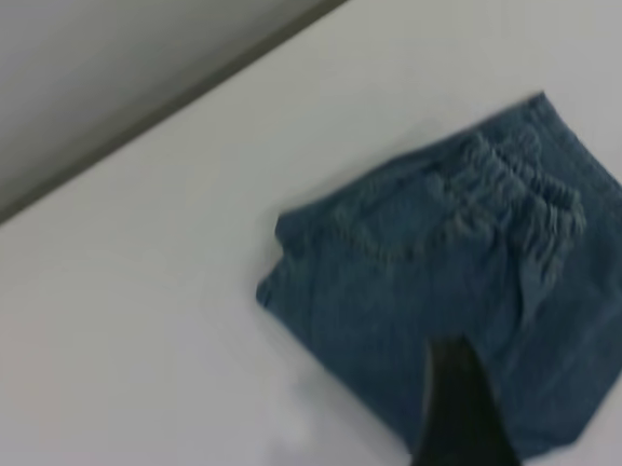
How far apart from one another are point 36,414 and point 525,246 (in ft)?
1.38

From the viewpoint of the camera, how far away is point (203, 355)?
55.2 centimetres

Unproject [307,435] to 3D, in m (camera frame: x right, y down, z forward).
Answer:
(-0.003, 0.162, 0.528)

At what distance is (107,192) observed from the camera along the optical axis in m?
0.60

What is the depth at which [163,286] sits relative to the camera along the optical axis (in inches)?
22.50

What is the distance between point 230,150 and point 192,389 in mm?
215

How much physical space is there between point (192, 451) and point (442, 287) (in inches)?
9.44

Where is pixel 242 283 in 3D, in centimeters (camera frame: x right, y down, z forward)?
(-5.8, 4.3, 56.6)

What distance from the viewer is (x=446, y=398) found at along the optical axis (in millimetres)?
102

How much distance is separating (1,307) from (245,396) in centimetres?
22.4

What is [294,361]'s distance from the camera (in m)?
0.55

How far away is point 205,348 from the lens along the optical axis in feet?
1.81

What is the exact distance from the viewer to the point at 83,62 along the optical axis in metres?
0.58

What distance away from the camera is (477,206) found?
0.56 metres

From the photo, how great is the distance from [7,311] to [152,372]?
0.14 meters

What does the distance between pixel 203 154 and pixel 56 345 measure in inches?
8.12

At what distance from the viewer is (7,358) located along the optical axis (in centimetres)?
56.2

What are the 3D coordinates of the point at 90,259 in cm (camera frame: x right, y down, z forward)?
(-19.1, 2.3, 58.4)
